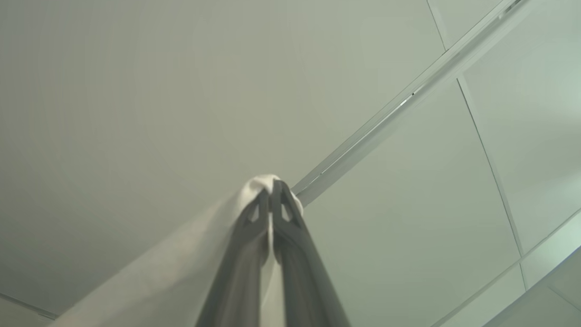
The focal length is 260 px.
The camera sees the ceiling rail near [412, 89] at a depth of 60.3 centimetres.
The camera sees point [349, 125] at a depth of 62.2 centimetres.
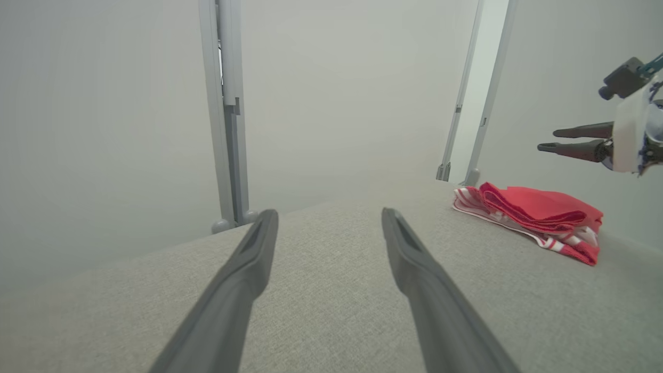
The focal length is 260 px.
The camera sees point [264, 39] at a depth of 53.4 centimetres.
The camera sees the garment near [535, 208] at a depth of 32.0 centimetres.
